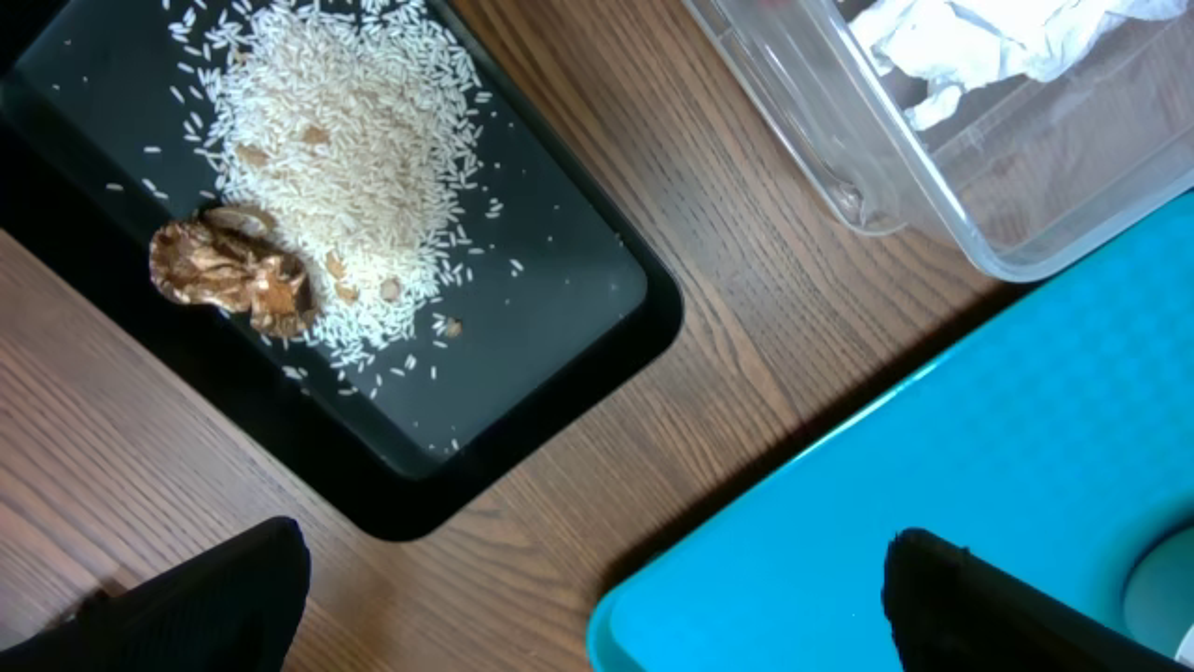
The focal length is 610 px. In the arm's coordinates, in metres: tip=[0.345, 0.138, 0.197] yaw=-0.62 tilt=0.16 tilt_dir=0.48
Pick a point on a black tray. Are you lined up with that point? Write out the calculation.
Black tray: at (569, 325)
Where the gripper would land: (568, 277)
Error right in the picture ≈ 0.000 m
Error up in the picture ≈ -0.024 m
Picture right, in the arm's axes = (cos(yaw), sin(yaw)) = (cos(-0.62), sin(-0.62)) = (0.814, -0.581)
Picture up, in the arm's axes = (-sin(yaw), cos(yaw)) = (0.581, 0.814)
Move = error right × picture right + error up × picture up = 0.000 × (0.814, -0.581) + (-0.024) × (0.581, 0.814) = (-0.014, -0.020) m
Goal = tip + move = (0.345, 0.138) + (-0.014, -0.020) = (0.331, 0.118) m
Distance to move = √((-0.014)² + (-0.020)²) = 0.024 m
Lined up (within 0.02 m)? 0.024 ≥ 0.02, so no
